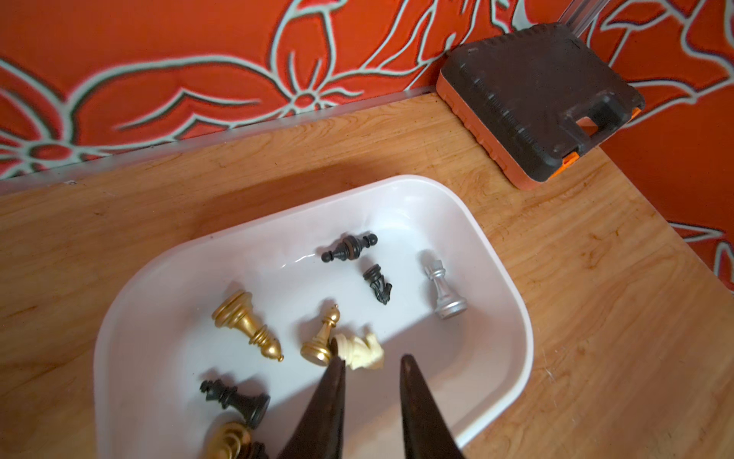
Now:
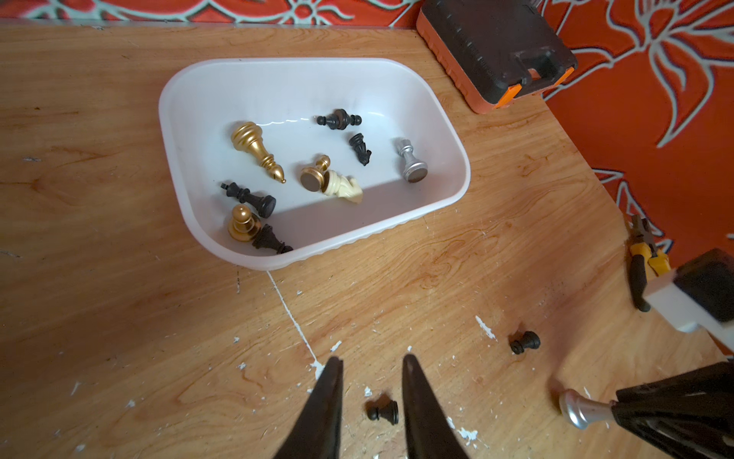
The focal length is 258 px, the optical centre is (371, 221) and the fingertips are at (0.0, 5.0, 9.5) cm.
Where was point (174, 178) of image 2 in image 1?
out of view
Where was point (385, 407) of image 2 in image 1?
out of view
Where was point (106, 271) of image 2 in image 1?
out of view
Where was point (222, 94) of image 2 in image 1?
[197, 273]
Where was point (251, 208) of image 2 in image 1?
[236, 420]
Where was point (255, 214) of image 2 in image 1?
[241, 427]
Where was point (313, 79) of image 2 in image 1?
[312, 220]
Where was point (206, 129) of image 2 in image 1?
[183, 312]
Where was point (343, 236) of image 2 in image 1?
out of view
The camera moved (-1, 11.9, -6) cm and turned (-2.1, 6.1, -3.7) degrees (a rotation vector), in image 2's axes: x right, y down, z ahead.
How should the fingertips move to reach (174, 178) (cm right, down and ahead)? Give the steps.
Match in image 1: out of view, so can't triangulate
Depth by eye ≈ 16.0 cm
Right of the camera ≈ -12.3 cm
Down from the camera ≈ -2.5 cm
From the fingertips = (right, down, depth) - fingertips = (-12.3, -2.5, 16.0) - (0.0, 5.0, 9.5) = (-12.3, -7.5, 6.5) cm
Between the fingers? no
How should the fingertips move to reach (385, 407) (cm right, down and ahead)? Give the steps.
Match in image 1: out of view, so can't triangulate
Depth by eye ≈ 20.7 cm
Right of the camera ≈ 1.1 cm
Down from the camera ≈ 14.0 cm
From the fingertips = (right, down, depth) - fingertips = (1.1, 14.0, 20.7) - (0.0, 5.0, 9.5) = (1.1, 9.0, 11.2) cm
Between the fingers? no
